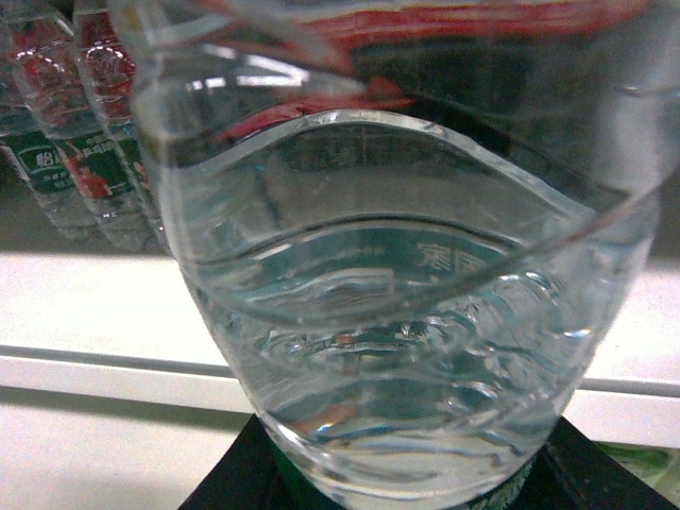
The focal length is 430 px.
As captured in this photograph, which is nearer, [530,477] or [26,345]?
[530,477]

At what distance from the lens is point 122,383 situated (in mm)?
304

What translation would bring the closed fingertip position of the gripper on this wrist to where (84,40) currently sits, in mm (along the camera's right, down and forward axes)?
(-186, -174, 182)

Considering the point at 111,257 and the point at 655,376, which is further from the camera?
the point at 111,257

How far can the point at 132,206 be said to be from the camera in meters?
0.368

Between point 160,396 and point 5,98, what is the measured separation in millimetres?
265

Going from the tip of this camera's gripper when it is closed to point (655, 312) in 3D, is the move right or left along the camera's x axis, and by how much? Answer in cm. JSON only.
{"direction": "right", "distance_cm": 18.5}

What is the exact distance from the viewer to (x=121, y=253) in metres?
0.399

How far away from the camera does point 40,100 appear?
1.012ft

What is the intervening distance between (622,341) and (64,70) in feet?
1.359

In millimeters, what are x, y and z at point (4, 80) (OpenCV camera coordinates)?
(-265, -143, 325)

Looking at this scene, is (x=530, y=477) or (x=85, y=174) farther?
(x=85, y=174)

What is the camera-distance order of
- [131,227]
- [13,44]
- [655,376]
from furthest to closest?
[131,227], [13,44], [655,376]

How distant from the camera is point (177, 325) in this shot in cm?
31.7

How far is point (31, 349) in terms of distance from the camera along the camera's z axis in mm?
318

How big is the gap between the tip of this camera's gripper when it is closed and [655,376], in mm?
211

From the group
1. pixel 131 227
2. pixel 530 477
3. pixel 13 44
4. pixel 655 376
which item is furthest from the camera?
pixel 131 227

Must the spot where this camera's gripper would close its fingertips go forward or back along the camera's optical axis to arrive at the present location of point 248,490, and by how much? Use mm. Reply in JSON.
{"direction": "back", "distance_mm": 39}

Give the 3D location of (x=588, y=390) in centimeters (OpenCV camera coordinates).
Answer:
(13.4, 7.0, 23.4)

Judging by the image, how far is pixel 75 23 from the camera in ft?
0.931

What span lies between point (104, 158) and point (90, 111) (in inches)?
1.49

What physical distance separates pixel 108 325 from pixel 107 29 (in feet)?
0.690

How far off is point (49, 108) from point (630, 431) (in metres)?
0.439

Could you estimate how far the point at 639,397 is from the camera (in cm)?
22.7

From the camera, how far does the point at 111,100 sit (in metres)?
0.292

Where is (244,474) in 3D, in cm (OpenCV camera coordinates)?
(-1.6, 3.2, 6.5)

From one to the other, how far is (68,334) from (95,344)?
0.031 m
